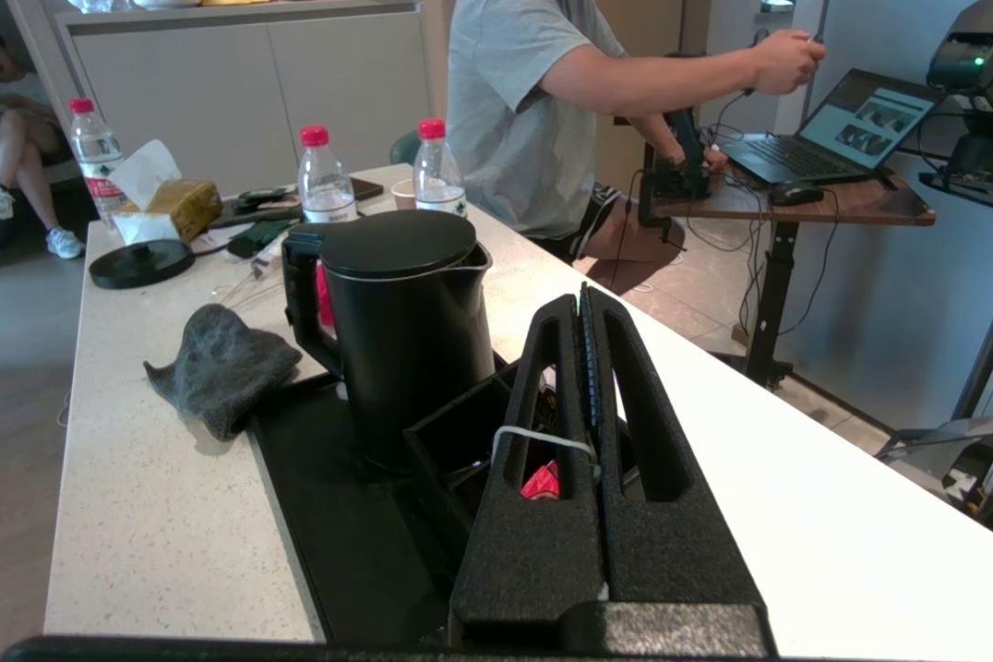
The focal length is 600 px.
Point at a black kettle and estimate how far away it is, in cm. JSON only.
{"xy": [407, 261], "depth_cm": 41.8}
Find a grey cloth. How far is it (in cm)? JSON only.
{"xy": [235, 363], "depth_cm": 60.8}
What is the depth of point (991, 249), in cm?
131.2
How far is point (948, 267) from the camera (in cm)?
139.6
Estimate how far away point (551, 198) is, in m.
1.30
